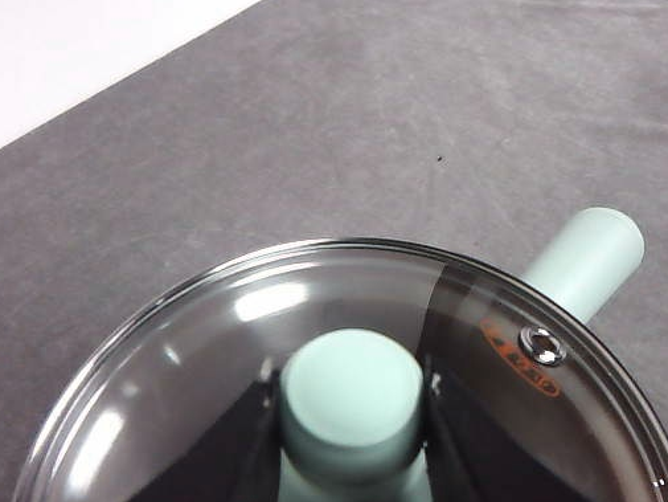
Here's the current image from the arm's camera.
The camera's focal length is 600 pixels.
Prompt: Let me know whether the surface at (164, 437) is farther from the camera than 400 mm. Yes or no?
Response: no

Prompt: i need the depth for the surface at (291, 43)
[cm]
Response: It's roughly 58.0 cm from the lens.

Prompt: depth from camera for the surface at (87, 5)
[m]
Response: Approximately 0.491 m.

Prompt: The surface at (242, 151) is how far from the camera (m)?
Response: I'd say 0.467 m.

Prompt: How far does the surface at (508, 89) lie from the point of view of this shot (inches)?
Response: Around 20.2 in.

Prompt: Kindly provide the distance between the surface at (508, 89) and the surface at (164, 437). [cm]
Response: Somewhere around 43.9 cm.

